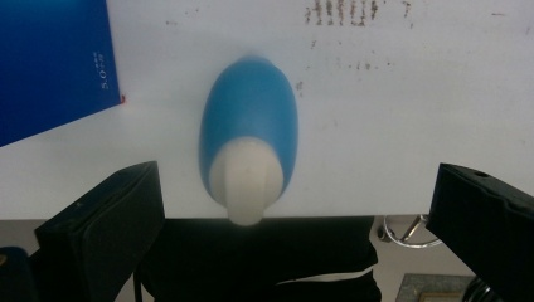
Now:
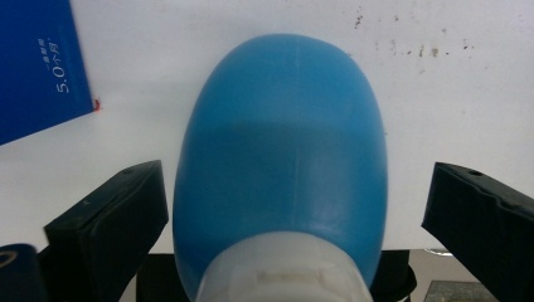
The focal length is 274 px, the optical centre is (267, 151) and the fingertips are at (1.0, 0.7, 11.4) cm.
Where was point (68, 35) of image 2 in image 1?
[108, 48]
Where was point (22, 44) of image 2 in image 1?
[75, 54]
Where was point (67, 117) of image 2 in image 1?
[100, 108]
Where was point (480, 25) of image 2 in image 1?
[397, 49]
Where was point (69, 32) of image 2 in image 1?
[109, 45]
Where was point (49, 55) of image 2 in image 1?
[98, 63]
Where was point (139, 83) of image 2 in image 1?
[156, 84]
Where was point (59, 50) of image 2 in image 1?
[104, 59]
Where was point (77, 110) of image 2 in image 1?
[108, 102]
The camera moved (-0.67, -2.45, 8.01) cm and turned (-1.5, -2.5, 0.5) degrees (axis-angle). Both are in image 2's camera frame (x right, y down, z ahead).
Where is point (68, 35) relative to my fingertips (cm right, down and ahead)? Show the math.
Match in image 1: (108, 48)
Lens distortion: small
With the camera's turn undone = (108, 48) rotated by (1.5, 2.5, -0.5) degrees = (121, 44)
Disparity in x = 121 - 68 = 53 px
Pixels from centre = 121 - 267 = -146 px
Depth = (focal length * move right - pixels from centre * move ahead) / disparity = (274 * (-0.67) - (-146) * 8.01) / 53 = (-183.58 - (-1169.46)) / 53 = 985.88 / 53 = 18.6 cm
Right of the camera = (x - centre x) * depth / focal length = (68 - 267) * 18.6 / 274 = -13.5 cm
Down from the camera = (y - centre y) * depth / focal length = (35 - 151) * 18.6 / 274 = -7.9 cm
Offset = (right, down, depth) - fingertips = (-13.5, -7.9, 18.6) - (1.0, 0.7, 11.4) = (-14.5, -8.6, 7.2) cm
Between the fingers? no
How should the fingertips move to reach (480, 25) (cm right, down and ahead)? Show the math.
Match in image 1: (397, 49)
Lens distortion: small
With the camera's turn undone = (397, 49) rotated by (1.5, 2.5, -0.5) degrees = (412, 37)
Disparity in x = 412 - 480 = -68 px
Pixels from centre = 412 - 267 = 145 px
Depth = (focal length * move right - pixels from centre * move ahead) / disparity = (274 * (-0.67) - 145 * 8.01) / (-68) = (-183.58 - 1161.45) / (-68) = -1345.03 / (-68) = 19.8 cm
Right of the camera ~ 15.6 cm
Down from the camera ~ -9.1 cm
Offset = (right, down, depth) - fingertips = (15.6, -9.1, 19.8) - (1.0, 0.7, 11.4) = (14.6, -9.8, 8.4) cm
Between the fingers? no
